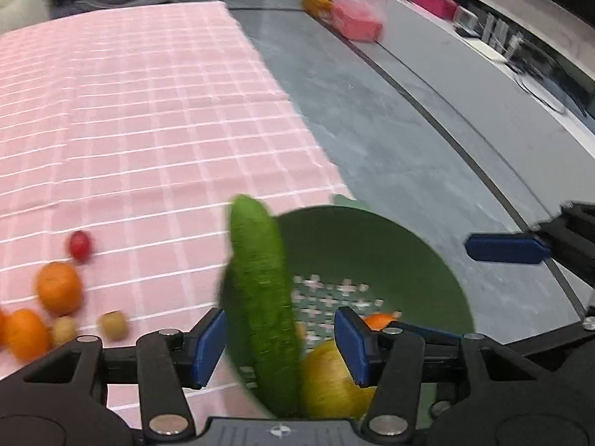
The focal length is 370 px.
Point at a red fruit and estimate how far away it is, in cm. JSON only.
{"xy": [78, 246], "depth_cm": 31.3}
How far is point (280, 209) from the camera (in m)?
0.404
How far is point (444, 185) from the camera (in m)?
1.137
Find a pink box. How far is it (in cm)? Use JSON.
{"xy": [354, 18], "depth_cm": 174.1}
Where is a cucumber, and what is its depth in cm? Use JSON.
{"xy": [262, 287], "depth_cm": 23.2}
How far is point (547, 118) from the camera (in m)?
1.067
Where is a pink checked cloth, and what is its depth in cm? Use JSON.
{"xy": [123, 126], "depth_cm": 46.0}
